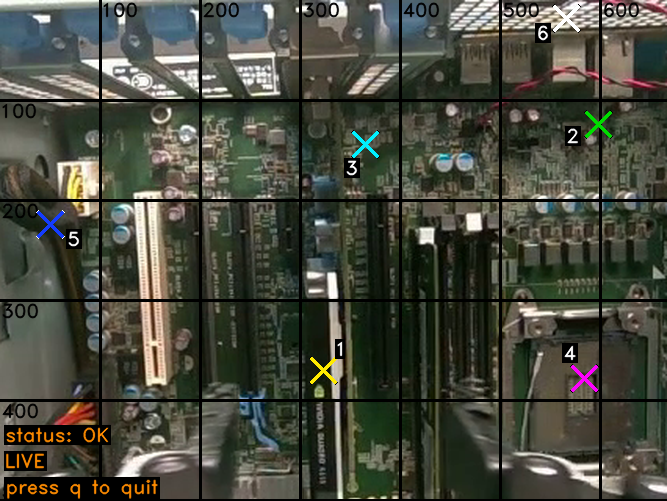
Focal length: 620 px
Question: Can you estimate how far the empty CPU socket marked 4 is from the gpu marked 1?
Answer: 0.148m

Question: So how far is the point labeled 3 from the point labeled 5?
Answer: 0.137m

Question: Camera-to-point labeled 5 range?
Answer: 0.219m

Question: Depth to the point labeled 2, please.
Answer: 0.285m

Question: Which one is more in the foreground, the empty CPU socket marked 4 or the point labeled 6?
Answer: the point labeled 6

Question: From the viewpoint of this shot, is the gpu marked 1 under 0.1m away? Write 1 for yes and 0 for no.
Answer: 0

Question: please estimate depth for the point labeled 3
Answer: 0.279m

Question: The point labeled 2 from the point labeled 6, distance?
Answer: 0.078m

